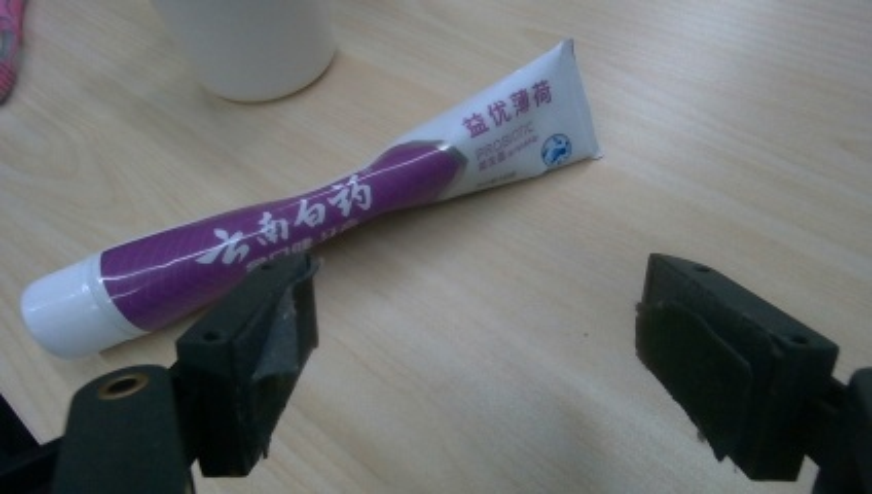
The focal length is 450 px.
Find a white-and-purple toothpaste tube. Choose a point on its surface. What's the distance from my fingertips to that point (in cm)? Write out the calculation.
Where the fingertips would meet: at (470, 272), depth ≈ 11.2 cm
White-and-purple toothpaste tube: at (517, 132), depth ≈ 15.6 cm
Forward = object depth − fingertip depth = 15.6 − 11.2 = 4.4 cm
Right of the fingertips ≈ 2.0 cm
Down from the fingertips ≈ -4.6 cm
Total distance = √(forward² + right² + down²) = √(4.4² + 2.0² + (-4.6)²) = 6.7 cm
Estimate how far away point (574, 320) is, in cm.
14.4
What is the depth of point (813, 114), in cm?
18.8
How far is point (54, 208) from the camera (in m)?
0.179
